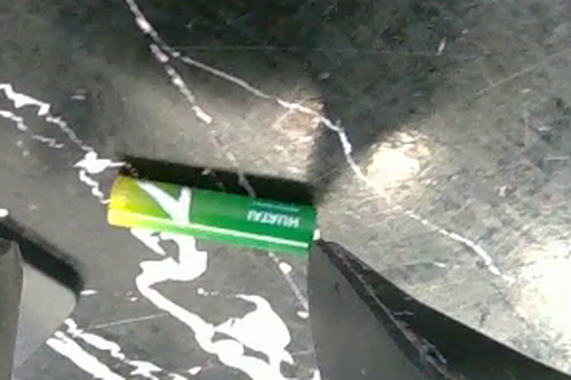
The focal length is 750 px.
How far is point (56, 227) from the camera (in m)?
0.17
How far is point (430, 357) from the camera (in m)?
0.09
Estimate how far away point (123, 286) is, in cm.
18.2
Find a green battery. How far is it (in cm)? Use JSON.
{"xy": [211, 215], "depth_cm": 15.2}
